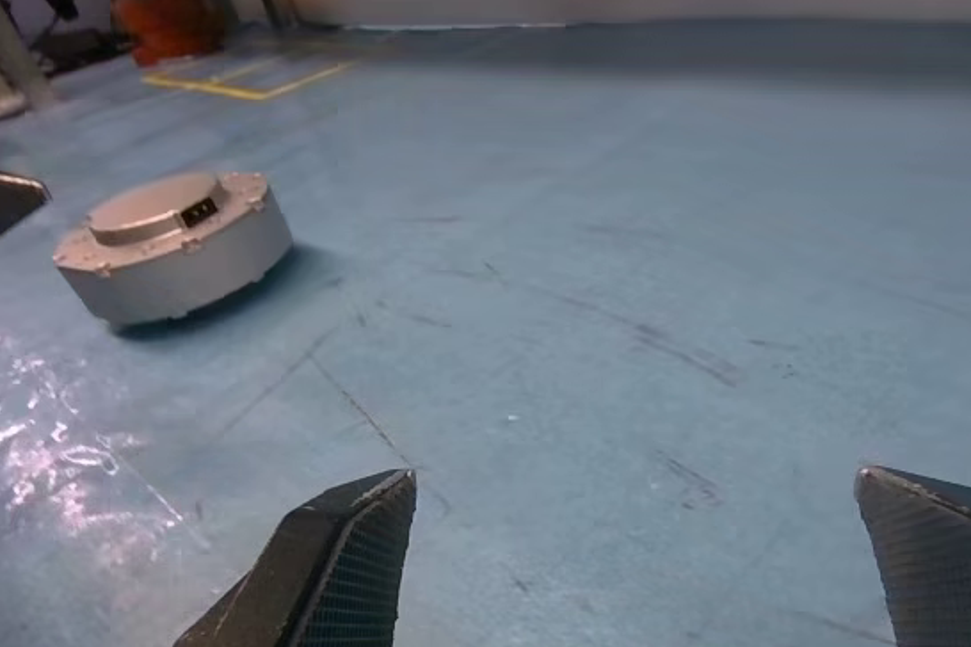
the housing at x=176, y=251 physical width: 0.092 m
